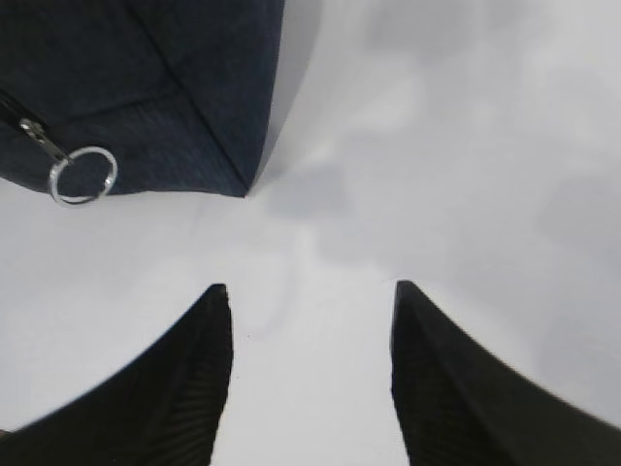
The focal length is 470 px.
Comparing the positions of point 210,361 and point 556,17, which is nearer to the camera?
point 210,361

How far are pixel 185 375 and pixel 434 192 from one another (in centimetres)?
18.3

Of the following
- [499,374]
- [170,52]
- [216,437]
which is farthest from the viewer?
[216,437]

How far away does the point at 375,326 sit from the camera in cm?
22.4

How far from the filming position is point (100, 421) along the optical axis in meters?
0.065

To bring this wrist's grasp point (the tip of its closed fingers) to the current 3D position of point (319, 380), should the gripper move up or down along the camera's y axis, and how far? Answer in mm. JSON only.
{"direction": "down", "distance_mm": 51}

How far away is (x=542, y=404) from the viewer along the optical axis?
2.74 inches

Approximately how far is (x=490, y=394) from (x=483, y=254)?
16.2cm

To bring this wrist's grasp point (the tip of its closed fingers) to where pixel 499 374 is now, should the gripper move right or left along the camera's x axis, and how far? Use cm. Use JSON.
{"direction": "right", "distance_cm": 3.2}

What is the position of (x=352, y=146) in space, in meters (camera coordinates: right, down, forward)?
(0.022, -0.037, 0.256)

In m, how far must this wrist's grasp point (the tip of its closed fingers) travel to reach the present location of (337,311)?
0.112

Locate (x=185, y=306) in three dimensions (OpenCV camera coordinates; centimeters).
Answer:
(-6.6, 4.7, 24.7)

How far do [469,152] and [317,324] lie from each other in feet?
0.377

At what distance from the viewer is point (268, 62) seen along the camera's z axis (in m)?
0.193

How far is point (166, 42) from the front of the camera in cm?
14.9

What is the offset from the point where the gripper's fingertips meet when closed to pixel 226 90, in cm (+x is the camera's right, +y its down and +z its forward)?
(-3.2, -7.3, 6.0)

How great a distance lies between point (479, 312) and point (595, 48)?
0.150 metres

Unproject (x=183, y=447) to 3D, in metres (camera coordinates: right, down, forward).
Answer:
(-0.021, 0.038, 0.079)

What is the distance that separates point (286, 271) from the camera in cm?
24.2

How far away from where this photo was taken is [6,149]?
20.2 centimetres

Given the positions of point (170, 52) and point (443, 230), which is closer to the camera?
point (170, 52)

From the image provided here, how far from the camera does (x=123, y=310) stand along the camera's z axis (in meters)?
0.253

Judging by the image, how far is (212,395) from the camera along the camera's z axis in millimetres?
100

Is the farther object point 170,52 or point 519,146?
point 519,146

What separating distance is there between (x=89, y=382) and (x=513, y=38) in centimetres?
28.5

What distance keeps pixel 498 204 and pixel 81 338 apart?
0.731 ft

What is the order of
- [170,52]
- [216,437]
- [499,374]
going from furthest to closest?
1. [216,437]
2. [170,52]
3. [499,374]
